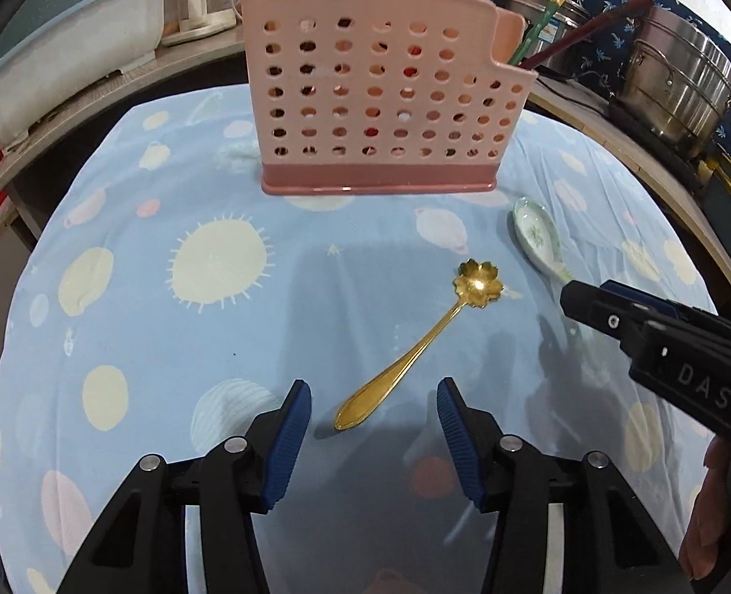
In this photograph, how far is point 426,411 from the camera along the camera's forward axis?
12.9 cm

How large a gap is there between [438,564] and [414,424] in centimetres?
6.7

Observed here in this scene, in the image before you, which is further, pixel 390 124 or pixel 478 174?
pixel 478 174

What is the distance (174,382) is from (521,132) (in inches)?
15.23

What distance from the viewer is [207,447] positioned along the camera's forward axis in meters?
0.11

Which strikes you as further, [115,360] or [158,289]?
[158,289]

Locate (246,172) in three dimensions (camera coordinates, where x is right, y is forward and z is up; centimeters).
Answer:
(-9.3, 21.4, 9.8)

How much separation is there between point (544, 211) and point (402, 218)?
0.360 ft

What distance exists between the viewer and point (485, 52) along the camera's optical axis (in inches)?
4.96

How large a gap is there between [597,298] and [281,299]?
15.4cm

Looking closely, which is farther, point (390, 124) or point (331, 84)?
point (390, 124)

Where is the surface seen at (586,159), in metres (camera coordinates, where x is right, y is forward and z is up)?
(0.274, 0.283, 0.175)

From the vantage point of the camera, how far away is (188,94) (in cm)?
27.9

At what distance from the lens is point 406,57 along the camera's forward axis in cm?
13.0

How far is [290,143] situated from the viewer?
0.17 metres

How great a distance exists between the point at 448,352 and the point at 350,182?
0.426 feet

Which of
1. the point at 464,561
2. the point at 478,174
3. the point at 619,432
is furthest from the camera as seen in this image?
the point at 478,174

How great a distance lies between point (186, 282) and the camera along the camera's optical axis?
155 mm

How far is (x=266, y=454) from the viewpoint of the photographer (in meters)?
0.07

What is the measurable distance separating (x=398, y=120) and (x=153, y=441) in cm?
21.9

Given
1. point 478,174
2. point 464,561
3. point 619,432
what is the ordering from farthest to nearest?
1. point 478,174
2. point 619,432
3. point 464,561

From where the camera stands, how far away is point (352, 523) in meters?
0.10

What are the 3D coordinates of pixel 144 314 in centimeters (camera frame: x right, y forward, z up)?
(-12.4, 14.0, -0.9)
